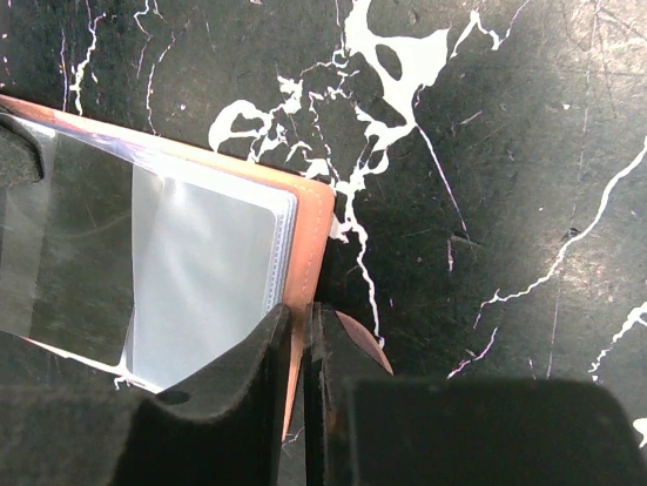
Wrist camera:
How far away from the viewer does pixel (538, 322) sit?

0.131 metres.

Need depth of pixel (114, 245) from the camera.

0.159 metres.

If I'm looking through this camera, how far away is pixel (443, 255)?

0.133 metres.

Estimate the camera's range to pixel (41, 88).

0.157 metres.

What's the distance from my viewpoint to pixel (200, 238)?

0.148 metres.

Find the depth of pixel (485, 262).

0.129 metres.

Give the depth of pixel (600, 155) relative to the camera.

0.112 metres.

